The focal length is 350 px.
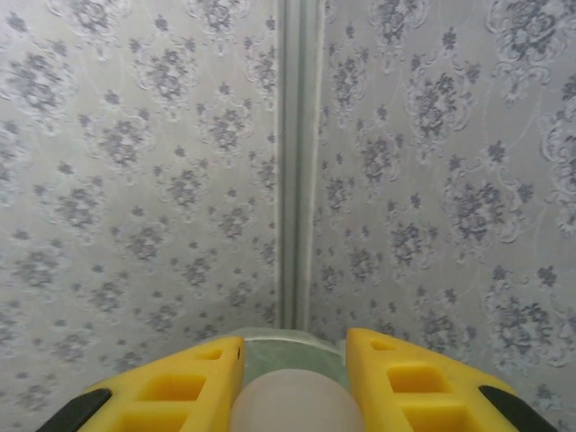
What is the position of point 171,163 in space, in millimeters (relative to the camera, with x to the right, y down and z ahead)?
(-136, -61, 404)

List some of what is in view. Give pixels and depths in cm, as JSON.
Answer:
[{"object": "pale plastic bottle", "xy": [292, 405], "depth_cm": 7.2}]

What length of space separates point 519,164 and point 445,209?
0.07 meters

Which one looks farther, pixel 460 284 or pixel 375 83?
pixel 375 83

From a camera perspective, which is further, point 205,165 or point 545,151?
point 205,165

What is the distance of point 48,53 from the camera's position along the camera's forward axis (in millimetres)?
309

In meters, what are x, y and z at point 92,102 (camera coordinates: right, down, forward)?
(-0.193, -0.112, 0.340)

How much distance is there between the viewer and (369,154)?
35.3 cm

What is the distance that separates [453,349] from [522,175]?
170 mm

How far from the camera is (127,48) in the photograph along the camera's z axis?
0.33 m

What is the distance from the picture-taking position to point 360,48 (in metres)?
0.33

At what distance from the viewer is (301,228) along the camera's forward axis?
0.50 metres

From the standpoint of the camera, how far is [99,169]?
1.219 feet

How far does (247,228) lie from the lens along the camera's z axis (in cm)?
49.6

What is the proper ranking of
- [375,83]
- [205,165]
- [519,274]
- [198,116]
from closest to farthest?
[519,274]
[375,83]
[198,116]
[205,165]

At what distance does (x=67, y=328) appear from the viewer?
1.436ft

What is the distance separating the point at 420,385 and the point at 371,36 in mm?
315

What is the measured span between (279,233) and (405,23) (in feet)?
1.05
